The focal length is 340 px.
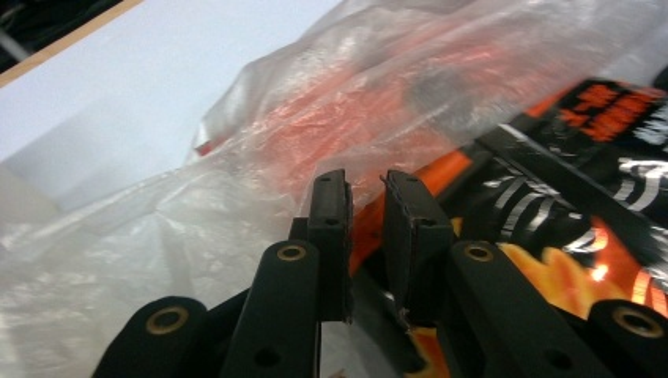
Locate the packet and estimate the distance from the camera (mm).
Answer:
(582, 205), 95 mm

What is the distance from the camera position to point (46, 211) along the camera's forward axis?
0.198m

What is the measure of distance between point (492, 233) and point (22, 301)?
0.212 m

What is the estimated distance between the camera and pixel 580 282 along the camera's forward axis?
0.286 feet

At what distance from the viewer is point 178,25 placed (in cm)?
28.2

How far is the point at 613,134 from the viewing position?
4.11 inches

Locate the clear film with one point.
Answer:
[260, 158]

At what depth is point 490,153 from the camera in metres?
0.113

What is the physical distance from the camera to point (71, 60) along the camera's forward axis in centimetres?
27.5

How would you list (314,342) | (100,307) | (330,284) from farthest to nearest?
(100,307) → (330,284) → (314,342)

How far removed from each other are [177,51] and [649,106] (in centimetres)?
28.5

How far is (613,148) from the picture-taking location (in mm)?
102

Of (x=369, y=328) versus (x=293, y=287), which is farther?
(x=369, y=328)

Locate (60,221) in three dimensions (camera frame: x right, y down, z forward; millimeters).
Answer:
(-150, 18, 186)

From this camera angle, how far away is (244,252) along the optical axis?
0.510ft

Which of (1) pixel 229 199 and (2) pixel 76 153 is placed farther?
(2) pixel 76 153

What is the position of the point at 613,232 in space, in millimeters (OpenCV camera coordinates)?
(74, 11, 90)

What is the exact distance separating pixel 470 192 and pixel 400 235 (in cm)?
3.9
